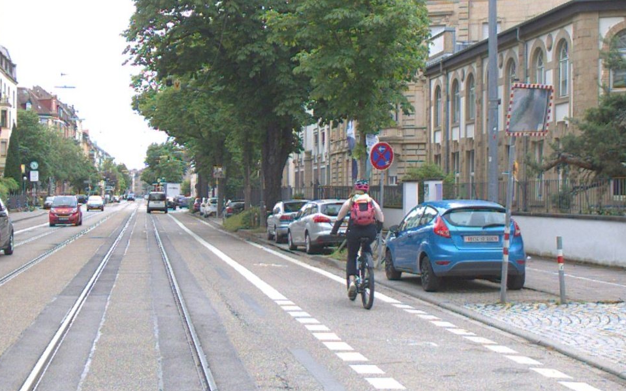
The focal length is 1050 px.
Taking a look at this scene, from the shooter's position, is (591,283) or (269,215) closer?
(591,283)

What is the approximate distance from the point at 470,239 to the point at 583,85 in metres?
22.4

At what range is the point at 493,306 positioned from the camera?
605 inches

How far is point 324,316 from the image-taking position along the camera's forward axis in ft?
44.5

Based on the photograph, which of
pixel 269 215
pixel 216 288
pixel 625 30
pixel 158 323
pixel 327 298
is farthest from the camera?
pixel 269 215

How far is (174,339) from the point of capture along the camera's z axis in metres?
11.1

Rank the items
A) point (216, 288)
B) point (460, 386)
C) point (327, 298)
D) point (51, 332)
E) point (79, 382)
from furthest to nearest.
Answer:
point (216, 288)
point (327, 298)
point (51, 332)
point (460, 386)
point (79, 382)

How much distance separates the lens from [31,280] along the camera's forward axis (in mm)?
18396

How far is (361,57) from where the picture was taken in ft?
84.5

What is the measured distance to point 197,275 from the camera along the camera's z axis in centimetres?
1996

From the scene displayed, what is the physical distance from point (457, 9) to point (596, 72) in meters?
29.6

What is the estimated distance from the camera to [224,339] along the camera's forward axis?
11152 mm

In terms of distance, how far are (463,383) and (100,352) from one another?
347 cm

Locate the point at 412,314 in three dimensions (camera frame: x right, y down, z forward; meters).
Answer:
(1.31, 1.51, 14.13)

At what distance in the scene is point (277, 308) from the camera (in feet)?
47.4

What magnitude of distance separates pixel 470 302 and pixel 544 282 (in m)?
3.08

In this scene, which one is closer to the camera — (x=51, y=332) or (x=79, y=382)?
(x=79, y=382)

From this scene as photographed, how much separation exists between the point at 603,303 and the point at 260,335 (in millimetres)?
6064

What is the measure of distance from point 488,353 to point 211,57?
36187mm

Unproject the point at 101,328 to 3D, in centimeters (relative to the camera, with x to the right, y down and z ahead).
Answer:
(-243, 145, 1198)

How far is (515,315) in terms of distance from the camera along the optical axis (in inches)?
565

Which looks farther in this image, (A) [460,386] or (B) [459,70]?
(B) [459,70]

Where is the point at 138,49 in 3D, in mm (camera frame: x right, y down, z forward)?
(-8257, -6600, 49325)
